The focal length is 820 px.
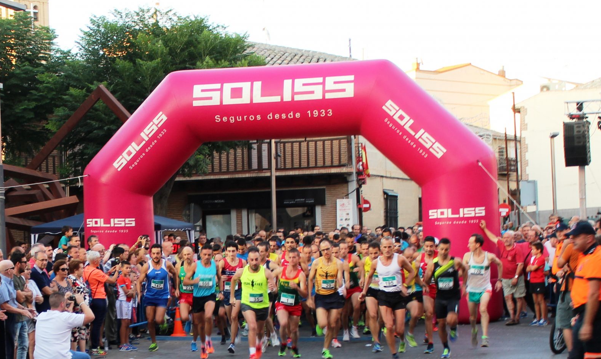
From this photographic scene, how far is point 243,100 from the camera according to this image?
52.9ft

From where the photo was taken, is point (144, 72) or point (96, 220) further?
point (144, 72)

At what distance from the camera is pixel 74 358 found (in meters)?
9.80

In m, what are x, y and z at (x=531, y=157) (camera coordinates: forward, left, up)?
(52.75, -14.89, 1.39)

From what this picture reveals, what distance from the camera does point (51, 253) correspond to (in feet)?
46.9

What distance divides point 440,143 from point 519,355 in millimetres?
4811

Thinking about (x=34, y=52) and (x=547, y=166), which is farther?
(x=547, y=166)

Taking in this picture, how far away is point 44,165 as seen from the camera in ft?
118

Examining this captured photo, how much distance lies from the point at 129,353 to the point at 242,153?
20.8m

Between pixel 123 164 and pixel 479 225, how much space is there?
7.34 m

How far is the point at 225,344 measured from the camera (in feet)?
46.7

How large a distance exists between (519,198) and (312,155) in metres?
9.18

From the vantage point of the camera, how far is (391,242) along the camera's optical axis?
11643 mm

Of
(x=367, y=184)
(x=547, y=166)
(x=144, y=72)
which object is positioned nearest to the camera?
(x=144, y=72)

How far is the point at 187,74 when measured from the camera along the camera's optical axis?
16.7m

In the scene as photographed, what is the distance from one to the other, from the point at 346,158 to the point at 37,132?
11.8m

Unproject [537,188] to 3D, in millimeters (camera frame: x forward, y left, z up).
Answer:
(51979, -15120, -569)

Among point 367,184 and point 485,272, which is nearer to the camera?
point 485,272

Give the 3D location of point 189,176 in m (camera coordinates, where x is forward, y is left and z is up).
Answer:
(29.88, 4.04, 0.10)

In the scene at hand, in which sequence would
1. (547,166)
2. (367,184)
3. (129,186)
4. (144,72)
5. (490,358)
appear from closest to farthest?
(490,358) → (129,186) → (144,72) → (367,184) → (547,166)

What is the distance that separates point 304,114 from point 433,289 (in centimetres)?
507

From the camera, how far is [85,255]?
13550 millimetres

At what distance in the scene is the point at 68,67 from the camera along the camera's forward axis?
27.7 meters
